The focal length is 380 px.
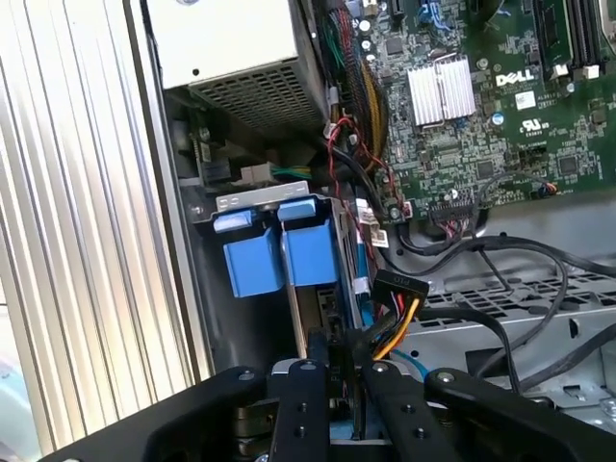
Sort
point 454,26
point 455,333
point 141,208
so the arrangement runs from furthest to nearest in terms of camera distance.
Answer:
point 141,208, point 454,26, point 455,333

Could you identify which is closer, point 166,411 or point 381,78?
point 166,411

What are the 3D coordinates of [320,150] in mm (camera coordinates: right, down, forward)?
(9, -67, 300)

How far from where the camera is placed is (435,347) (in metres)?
0.23

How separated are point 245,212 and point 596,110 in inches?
10.67

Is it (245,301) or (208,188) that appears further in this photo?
(245,301)

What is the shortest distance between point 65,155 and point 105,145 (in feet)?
0.14

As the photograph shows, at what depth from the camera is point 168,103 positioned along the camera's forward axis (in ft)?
0.58

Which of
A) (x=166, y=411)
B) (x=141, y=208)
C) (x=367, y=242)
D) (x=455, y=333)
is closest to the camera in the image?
(x=166, y=411)

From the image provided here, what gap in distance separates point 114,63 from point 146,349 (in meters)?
0.28

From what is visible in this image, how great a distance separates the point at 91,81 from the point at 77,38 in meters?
0.04

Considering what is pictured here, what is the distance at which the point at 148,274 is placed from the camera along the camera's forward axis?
36.6cm

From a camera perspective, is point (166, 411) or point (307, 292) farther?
point (307, 292)

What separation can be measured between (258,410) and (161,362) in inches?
12.12

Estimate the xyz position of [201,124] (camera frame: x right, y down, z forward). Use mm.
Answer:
(-56, -58, 199)

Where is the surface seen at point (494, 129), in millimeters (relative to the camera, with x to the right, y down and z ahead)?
(141, -81, 286)

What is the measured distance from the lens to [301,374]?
11.0 cm

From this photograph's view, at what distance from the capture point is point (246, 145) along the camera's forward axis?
0.24m

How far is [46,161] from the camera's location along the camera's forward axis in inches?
14.63

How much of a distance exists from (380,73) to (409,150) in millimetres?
64

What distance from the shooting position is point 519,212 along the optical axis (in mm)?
299

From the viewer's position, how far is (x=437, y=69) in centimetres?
28.3

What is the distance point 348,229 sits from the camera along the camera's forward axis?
20.9cm
